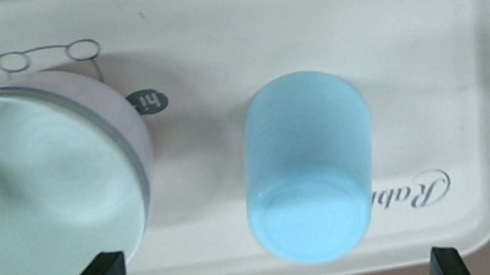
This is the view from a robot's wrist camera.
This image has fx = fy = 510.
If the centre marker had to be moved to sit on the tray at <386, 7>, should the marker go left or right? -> right
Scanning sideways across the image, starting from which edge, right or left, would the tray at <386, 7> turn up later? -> left
